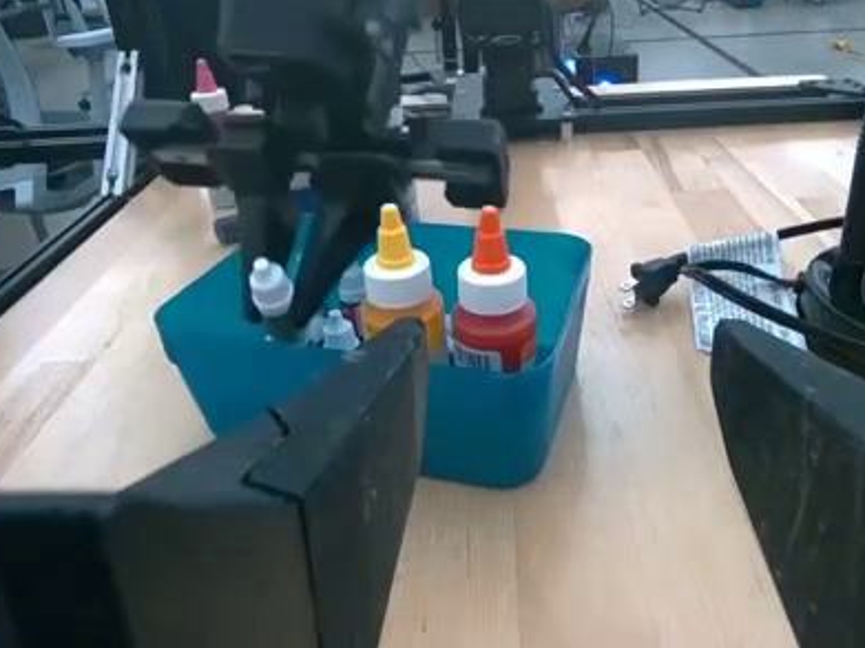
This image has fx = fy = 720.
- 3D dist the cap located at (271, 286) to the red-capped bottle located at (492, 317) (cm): 9.5
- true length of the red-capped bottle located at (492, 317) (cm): 6.1
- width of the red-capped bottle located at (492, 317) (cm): 2.5
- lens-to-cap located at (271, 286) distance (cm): 29.6
